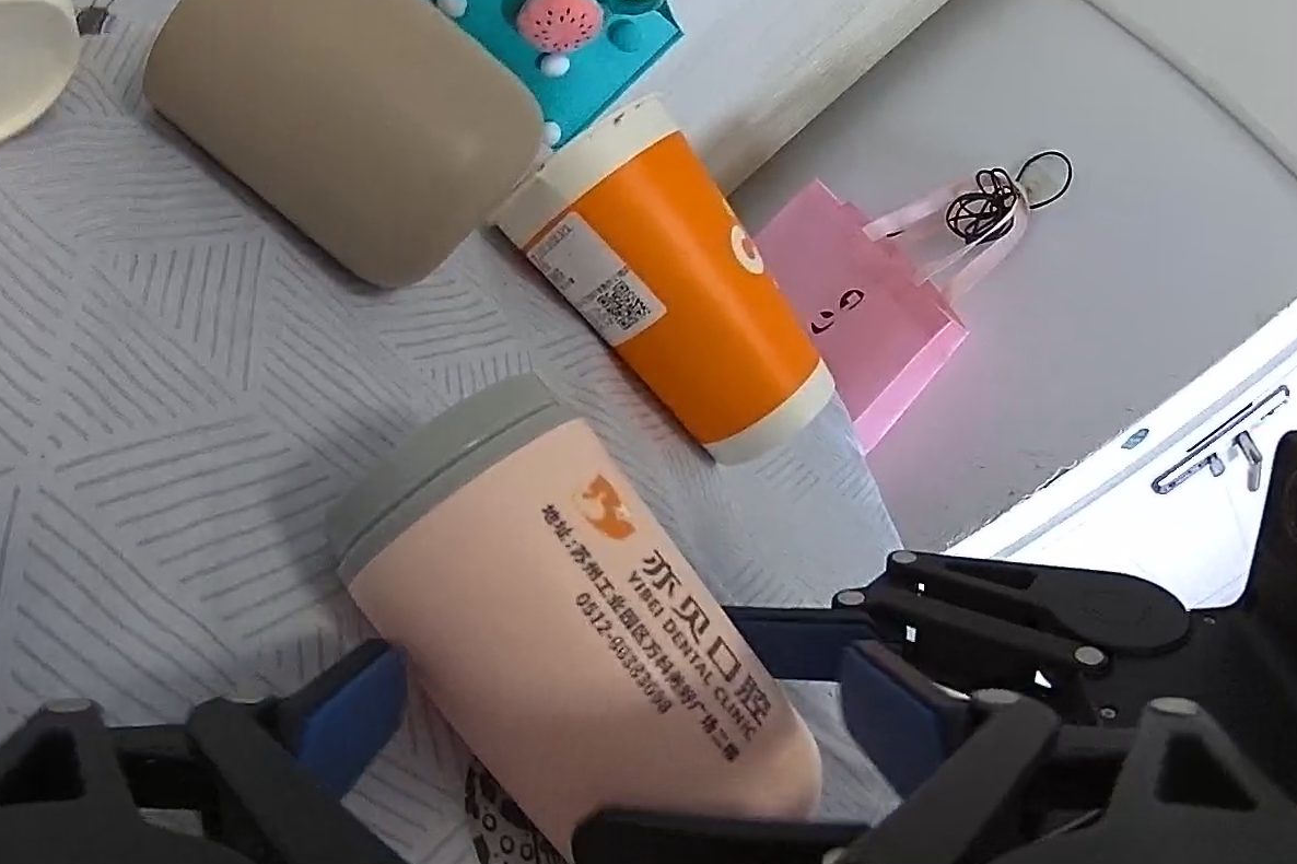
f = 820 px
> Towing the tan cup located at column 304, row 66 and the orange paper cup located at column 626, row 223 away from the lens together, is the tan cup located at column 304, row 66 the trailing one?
Yes.
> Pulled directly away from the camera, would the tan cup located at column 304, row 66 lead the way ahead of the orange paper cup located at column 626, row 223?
No.
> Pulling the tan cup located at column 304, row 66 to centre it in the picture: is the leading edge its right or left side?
Right.
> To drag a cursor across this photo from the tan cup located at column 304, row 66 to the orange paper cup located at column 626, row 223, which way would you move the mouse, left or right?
Right.
